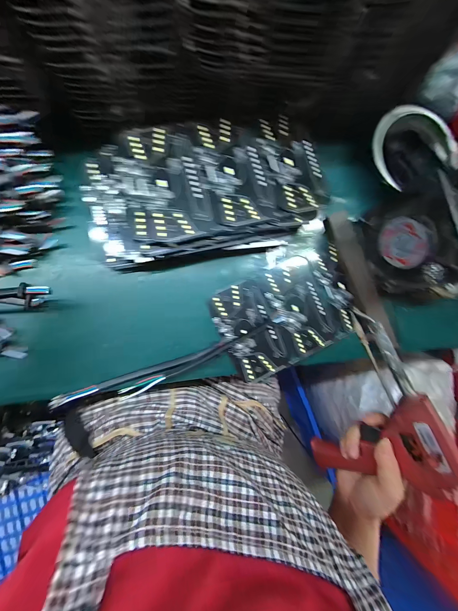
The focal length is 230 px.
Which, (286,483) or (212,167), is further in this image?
(212,167)

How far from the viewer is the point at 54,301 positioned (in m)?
0.289

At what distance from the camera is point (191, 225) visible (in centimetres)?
26.1

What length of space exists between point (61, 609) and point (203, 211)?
309mm

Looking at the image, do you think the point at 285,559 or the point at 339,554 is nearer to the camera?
the point at 285,559

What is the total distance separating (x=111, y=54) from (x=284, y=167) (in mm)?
205

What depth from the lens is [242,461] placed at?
23.8 cm

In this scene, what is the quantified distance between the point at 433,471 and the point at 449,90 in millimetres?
464

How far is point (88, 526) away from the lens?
0.510 ft

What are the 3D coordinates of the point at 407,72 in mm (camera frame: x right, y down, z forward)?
(210, -274, 273)

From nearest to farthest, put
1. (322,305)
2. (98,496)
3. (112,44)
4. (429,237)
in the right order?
(98,496), (112,44), (429,237), (322,305)

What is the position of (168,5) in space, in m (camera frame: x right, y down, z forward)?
(-0.051, -0.255, 0.198)

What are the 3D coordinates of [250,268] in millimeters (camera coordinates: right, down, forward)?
(29, -50, 316)

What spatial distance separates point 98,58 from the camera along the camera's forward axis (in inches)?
8.77

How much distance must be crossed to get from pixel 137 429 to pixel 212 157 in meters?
0.360

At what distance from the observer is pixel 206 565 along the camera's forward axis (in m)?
0.160

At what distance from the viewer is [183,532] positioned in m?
0.166

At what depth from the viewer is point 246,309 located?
31.5 centimetres

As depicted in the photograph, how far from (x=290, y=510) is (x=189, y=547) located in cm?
9.7

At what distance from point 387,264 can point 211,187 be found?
248mm

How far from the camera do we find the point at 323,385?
832 millimetres

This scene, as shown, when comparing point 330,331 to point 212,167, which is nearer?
point 212,167

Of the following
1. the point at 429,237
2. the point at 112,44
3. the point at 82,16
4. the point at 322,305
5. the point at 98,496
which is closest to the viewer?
the point at 98,496
